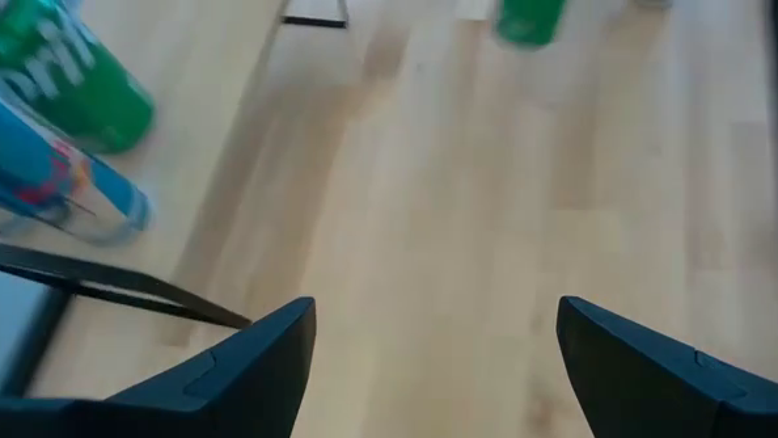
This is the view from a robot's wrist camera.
Q1. Is the gripper's left side, from the camera's view, the side facing the blue can at (46, 182)?
A1. yes

Q2. Should someone behind the camera, looking the same way, grab the green can at (41, 59) with their left or right hand to avoid reaching across their body?
A2. left

